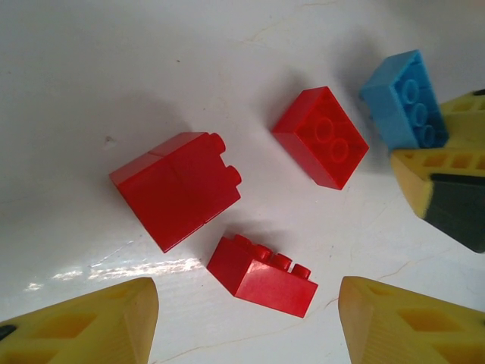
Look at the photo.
Q1. How long is the small red lego at (261, 274) in actual size? Answer in a sentence.
A1. That's around 0.056 meters.

Q2. Please determine how far apart the bigger red block at (176, 188) and the blue lego at (403, 98) are. Tell me briefly.
A2. roughly 0.135 meters

Q3. Can you estimate how wide the small red lego at (261, 274) actually is? Tell me briefly.
A3. 0.027 meters, roughly.

Q4. What is the longest measurement of the blue lego at (403, 98)? Answer in a sentence.
A4. It's 0.056 meters long.

